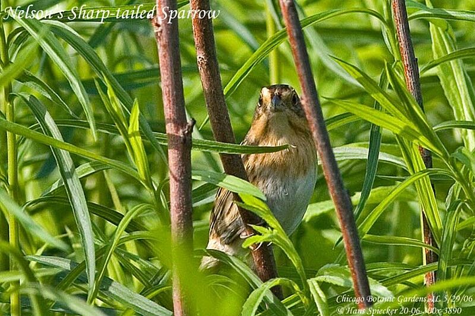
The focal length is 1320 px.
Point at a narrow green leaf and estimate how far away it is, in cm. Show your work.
Pixel: (163, 140)
Opposite edges: (32, 125), (287, 147)
Size in pixels = √((287 − 32)² + (147 − 125)²) = 256 px
Physical size ≈ 10.1 cm
Depth = focal length × physical size / size in pixels = 1320 × 10.1 / 256 = 52.1 cm
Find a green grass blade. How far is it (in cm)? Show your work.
Pixel: (69, 186)
Opposite edges: (37, 99), (90, 294)
Size in pixels = √((90 − 37)² + (294 − 99)²) = 202 px
Physical size ≈ 8.1 cm
Depth = focal length × physical size / size in pixels = 1320 × 8.1 / 202 = 52.9 cm
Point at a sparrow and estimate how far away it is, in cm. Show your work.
Pixel: (270, 171)
Opposite edges: (211, 267), (298, 98)
Size in pixels = √((298 − 211)² + (267 − 98)²) = 190 px
Physical size ≈ 10.7 cm
Depth = focal length × physical size / size in pixels = 1320 × 10.7 / 190 = 74.3 cm
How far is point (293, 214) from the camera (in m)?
0.716
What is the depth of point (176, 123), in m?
0.494
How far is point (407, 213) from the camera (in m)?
0.769
